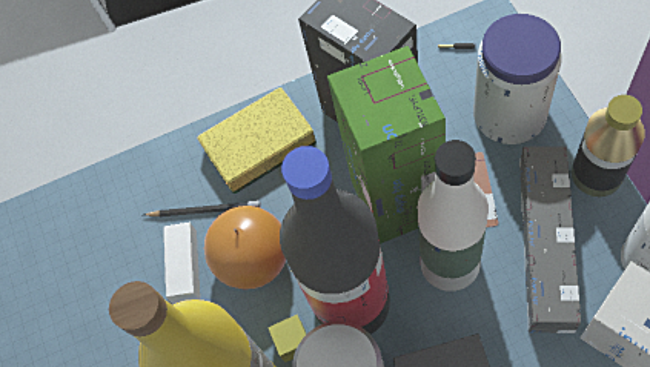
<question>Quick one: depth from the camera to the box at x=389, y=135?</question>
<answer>Approximately 607 mm.</answer>
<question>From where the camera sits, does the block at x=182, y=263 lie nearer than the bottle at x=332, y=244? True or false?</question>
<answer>False.</answer>
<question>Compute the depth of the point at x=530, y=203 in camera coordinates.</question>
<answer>It's roughly 745 mm from the lens.</answer>
